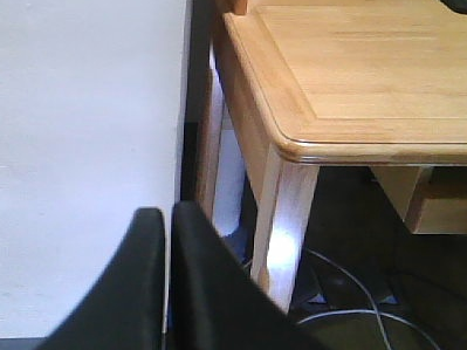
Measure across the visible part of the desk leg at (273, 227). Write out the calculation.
Real size ~ 5.0 cm
Edge pixels: (256, 224), (303, 234)
Size in pixels = sqrt((303 - 256)**2 + (234 - 224)**2) = 48 px
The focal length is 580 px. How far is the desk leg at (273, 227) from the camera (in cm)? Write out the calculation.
Depth = focal length * real size / size in pixels = 580 * 5.0 / 48 = 60.4 cm
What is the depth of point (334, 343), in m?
1.20
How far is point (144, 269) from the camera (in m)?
0.09
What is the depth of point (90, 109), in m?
0.80
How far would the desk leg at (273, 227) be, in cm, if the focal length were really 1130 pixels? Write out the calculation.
Depth = focal length * real size / size in pixels = 1130 * 5.0 / 48 = 117.7 cm
